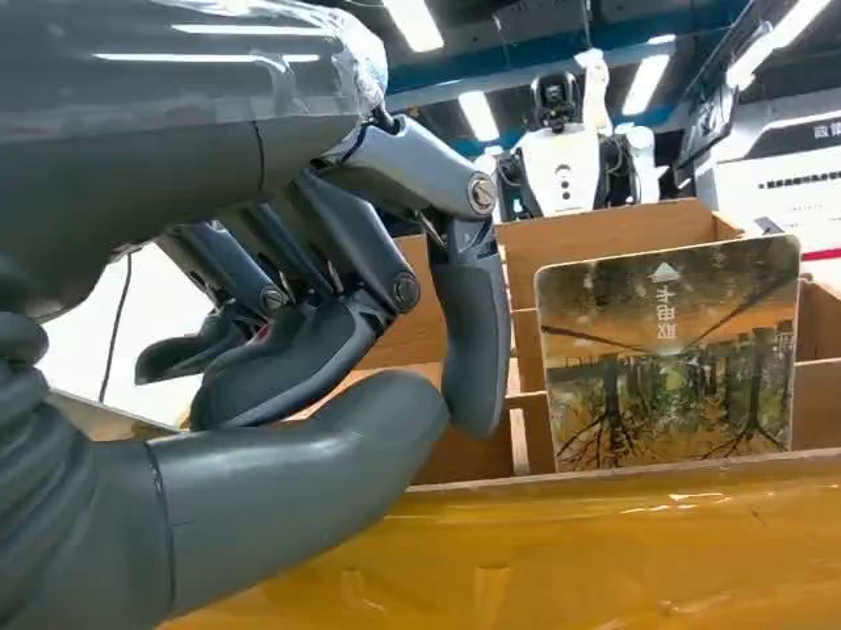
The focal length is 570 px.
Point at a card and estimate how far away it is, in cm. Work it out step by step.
Location: (665, 356)
Edges: (543, 368), (794, 341)
Apparent size = sqrt((794 - 543)**2 + (368 - 341)**2) = 252 px
Physical size ~ 4.2 cm
Depth = focal length * physical size / apparent size = 570 * 4.2 / 252 = 9.5 cm
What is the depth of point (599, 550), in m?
0.091
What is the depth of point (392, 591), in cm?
9.9
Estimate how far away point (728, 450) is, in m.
0.103
